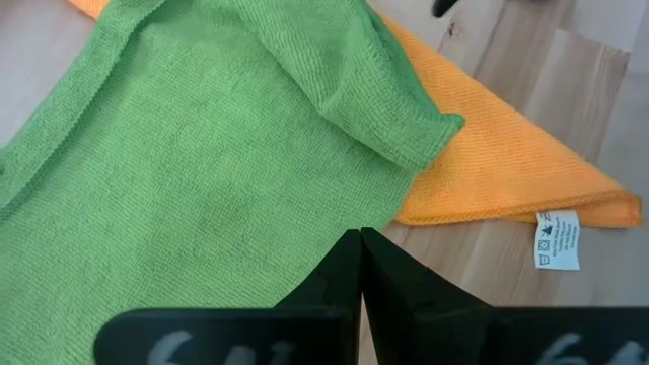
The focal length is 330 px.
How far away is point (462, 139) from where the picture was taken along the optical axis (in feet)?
0.567

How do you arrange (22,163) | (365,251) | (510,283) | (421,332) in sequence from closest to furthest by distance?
1. (421,332)
2. (365,251)
3. (510,283)
4. (22,163)

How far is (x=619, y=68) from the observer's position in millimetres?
190

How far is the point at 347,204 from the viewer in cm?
16.5

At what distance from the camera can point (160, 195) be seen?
6.62 inches

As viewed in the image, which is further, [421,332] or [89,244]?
[89,244]

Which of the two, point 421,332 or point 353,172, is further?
point 353,172

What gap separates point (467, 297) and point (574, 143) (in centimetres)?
16.6

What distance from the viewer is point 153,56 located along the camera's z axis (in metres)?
0.180

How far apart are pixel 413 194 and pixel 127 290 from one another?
152mm

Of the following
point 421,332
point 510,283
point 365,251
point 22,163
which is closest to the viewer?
point 421,332

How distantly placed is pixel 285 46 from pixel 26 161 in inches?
6.26

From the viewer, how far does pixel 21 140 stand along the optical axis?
18.9cm

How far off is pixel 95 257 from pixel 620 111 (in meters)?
0.294

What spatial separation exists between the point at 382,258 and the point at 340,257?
10 mm

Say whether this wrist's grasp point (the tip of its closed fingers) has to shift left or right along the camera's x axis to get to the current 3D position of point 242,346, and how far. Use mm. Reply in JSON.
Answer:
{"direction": "left", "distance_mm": 19}

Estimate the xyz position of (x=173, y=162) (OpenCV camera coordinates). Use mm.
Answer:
(-80, -12, 170)

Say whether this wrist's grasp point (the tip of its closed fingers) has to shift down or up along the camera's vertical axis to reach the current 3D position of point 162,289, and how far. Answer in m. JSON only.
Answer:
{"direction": "down", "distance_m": 0.033}

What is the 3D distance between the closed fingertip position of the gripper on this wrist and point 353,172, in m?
0.061

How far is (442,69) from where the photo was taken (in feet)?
0.605

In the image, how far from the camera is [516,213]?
0.528ft

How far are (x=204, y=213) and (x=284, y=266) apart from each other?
0.161 ft

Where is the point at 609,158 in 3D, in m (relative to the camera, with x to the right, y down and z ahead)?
(0.153, -0.015, 0.175)

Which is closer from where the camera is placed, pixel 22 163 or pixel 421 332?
pixel 421 332

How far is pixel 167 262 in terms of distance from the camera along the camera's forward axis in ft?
0.541

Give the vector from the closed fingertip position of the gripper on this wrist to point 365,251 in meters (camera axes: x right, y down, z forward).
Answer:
(0.000, -0.002, -0.023)

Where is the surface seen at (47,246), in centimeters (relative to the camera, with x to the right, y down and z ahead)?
(-14.8, 3.2, 17.1)
